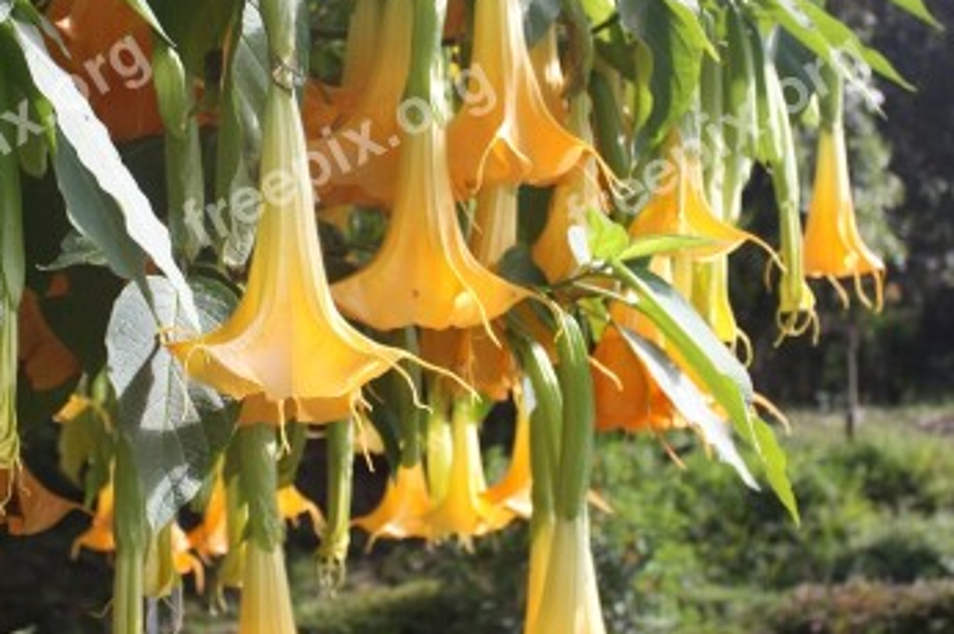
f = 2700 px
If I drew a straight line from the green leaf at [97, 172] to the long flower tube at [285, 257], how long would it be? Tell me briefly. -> About 0.10 m apart.
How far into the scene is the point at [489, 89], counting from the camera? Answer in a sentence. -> It's about 1.27 m away.
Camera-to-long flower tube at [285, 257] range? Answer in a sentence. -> The depth is 1.19 m.
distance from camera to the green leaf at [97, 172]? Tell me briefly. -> 1.12 m.
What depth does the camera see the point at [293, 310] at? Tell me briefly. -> Roughly 1.18 m from the viewpoint.
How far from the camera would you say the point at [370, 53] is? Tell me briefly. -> About 1.30 m.
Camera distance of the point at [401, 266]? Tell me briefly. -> Roughly 1.25 m.
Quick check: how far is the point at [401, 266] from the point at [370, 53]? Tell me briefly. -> About 0.11 m apart.
